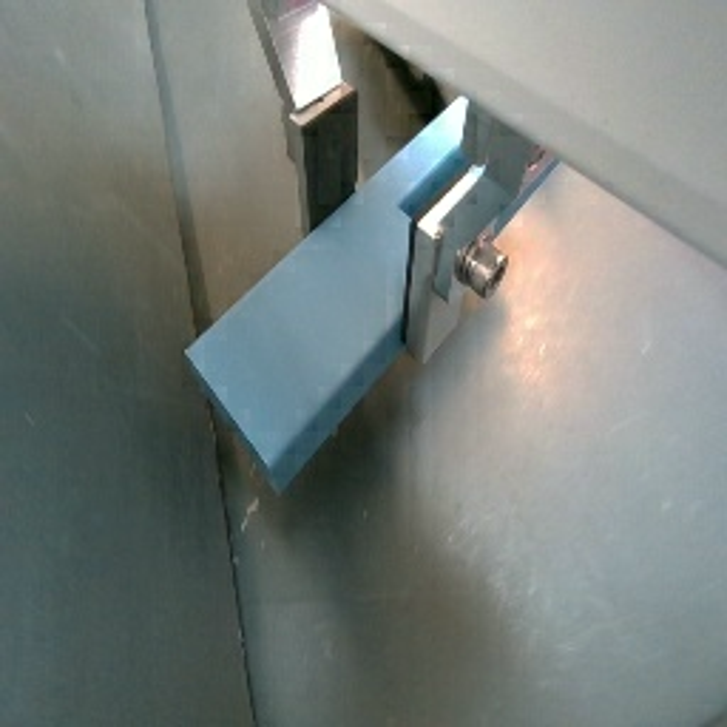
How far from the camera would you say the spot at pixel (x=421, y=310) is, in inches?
5.1 in
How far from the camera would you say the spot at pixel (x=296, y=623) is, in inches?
5.3 in
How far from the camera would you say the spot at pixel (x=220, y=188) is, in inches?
8.7 in
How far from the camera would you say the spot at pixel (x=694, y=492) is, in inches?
6.1 in
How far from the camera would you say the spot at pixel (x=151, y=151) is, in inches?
8.1 in
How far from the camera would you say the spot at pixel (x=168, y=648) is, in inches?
4.2 in
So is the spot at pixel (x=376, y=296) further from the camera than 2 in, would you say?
Yes
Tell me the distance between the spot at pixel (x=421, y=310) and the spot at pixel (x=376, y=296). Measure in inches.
0.7 in
